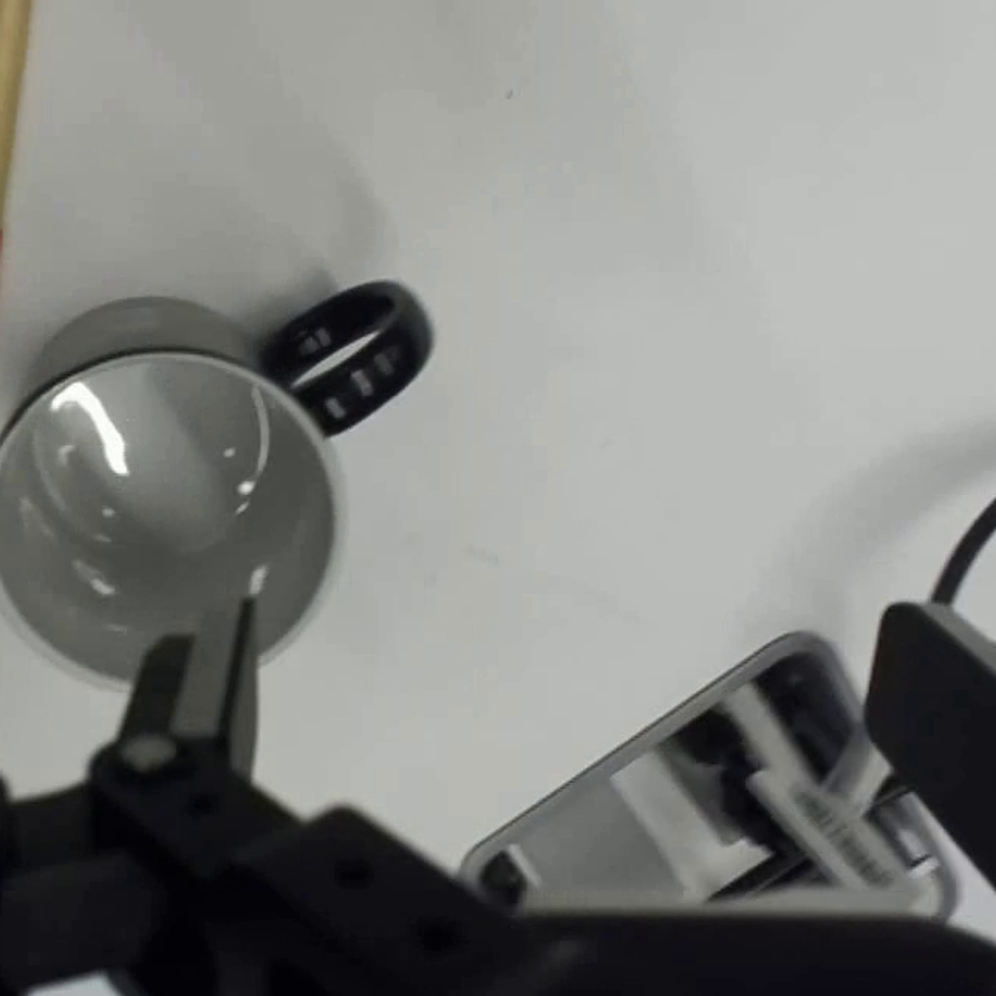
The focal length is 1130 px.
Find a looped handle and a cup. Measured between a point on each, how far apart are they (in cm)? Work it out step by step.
Looped handle: pixel (373, 316), depth: about 29.8 cm
Cup: pixel (160, 489), depth: about 33.8 cm
Offset in the image plane: about 7.7 cm
Depth offset = 33.8 - 29.8 = 4.0 cm
Total distance = sqrt(offset in the image plane^2 + depth offset^2) = sqrt(7.7^2 + 4.0^2) = 8.7 cm
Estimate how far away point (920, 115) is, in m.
0.35
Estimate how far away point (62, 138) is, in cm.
31.3
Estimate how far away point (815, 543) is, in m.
0.39
